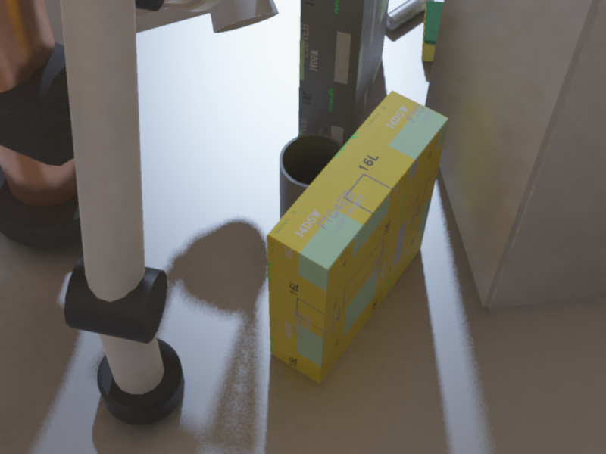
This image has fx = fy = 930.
- Estimate the distance between the camera and the battery at x=404, y=13. Report lengths in centimetres. Tell me briefly.
- Somewhere near 113.3 cm.
- Estimate the distance between the camera and the box at x=351, y=234. Report lengths in centimetres. Tell me briefly.
- Somewhere near 72.4 cm.
- Estimate the distance between the camera and pixel x=23, y=365. Report lengths in centimetres. Tell me briefly.
- Somewhere near 88.1 cm.
- Estimate the distance between the camera and pixel x=387, y=1. Report lengths in centimetres. Tell me briefly.
- Somewhere near 103.0 cm.
- Estimate the distance between the camera and pixel x=526, y=421. Report lengths in centimetres. Tell me briefly.
- Somewhere near 85.6 cm.
- Estimate the distance between the camera and pixel x=110, y=364. Report lengths in centimetres. Tell me briefly.
- Somewhere near 79.6 cm.
- How far away from the viewer does pixel x=506, y=262 sit (centimetres)? Tell me briefly.
- I'd estimate 85.1 cm.
- Determine whether pixel x=406, y=2 or pixel x=579, y=272 is closer to the camera. Tell me briefly.
- The nearer one is pixel x=579, y=272.
